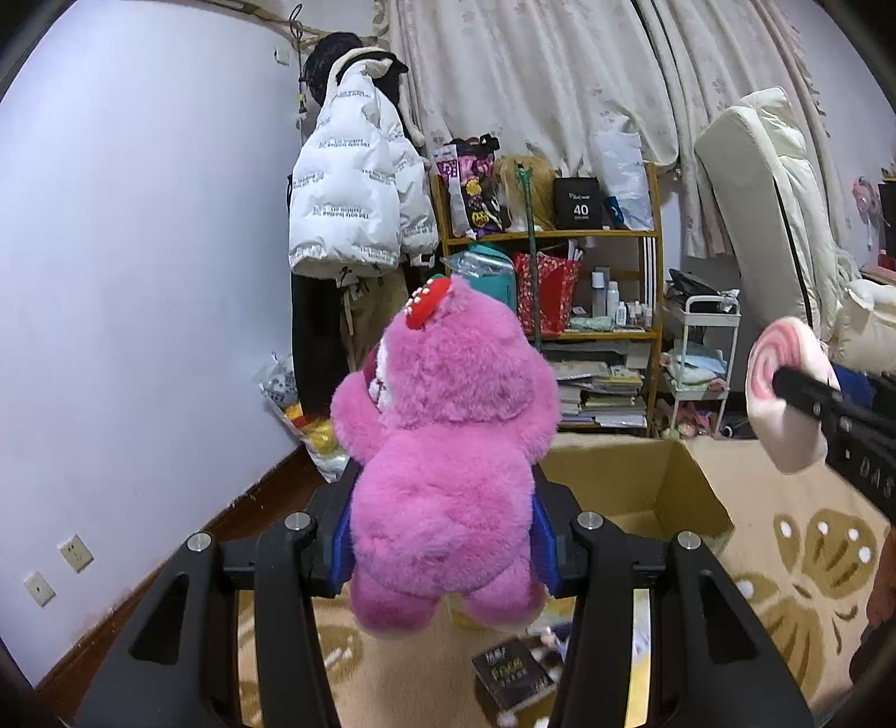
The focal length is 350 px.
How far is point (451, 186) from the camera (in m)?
0.960
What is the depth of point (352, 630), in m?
0.270
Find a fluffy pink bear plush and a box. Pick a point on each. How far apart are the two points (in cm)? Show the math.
Fluffy pink bear plush: at (448, 459), depth ≈ 8.4 cm
Box: at (644, 481), depth ≈ 33.5 cm
Gap in the image plane ≈ 25.7 cm
Depth gap = 33.5 − 8.4 = 25.1 cm
Distance = √(gap in the image plane² + depth gap²) = √(25.7² + 25.1²) = 35.9 cm
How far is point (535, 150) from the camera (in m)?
1.047
